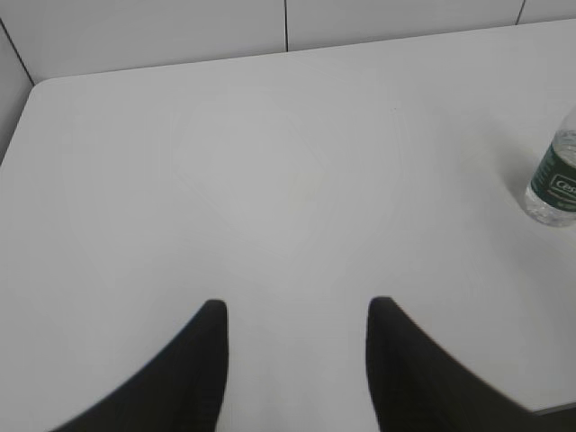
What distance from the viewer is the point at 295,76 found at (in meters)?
0.666

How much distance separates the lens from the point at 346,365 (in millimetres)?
363

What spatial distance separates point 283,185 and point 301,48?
1.021 feet

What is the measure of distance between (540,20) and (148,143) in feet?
2.149

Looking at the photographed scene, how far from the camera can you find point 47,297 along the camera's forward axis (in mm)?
427

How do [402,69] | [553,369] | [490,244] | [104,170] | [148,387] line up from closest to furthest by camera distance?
[148,387] < [553,369] < [490,244] < [104,170] < [402,69]

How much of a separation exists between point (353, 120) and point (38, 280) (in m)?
0.407

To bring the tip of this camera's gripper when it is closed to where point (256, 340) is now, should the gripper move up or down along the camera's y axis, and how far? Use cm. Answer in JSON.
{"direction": "down", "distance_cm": 8.5}

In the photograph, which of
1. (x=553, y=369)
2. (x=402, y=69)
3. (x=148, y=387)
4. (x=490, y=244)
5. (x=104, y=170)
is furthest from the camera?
(x=402, y=69)

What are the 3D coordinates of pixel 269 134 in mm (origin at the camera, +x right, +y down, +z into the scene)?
(-24, -87, 575)

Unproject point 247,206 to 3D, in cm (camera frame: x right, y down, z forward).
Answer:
(-4.5, 0.6, 49.1)

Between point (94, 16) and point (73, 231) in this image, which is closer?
point (73, 231)

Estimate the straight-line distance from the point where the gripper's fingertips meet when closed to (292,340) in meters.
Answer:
0.275

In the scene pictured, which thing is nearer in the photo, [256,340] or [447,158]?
[256,340]

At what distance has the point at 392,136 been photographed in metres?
0.558

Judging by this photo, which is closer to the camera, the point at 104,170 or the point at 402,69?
the point at 104,170

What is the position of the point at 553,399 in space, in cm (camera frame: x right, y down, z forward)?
(20.0, 15.0, 33.7)

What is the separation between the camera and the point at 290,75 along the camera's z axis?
669 millimetres

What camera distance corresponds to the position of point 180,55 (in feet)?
2.307

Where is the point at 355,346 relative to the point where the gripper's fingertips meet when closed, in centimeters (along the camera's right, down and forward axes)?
(5.4, 8.7, 25.5)

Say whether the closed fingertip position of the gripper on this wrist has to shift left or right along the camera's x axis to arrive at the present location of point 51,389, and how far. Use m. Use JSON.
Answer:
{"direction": "left", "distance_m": 0.196}

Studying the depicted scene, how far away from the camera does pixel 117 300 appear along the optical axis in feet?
1.377

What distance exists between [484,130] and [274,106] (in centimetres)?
27.4

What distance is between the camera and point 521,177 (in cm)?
49.6

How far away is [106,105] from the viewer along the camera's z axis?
0.643 m

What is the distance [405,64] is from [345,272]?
386mm

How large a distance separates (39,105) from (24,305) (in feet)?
1.154
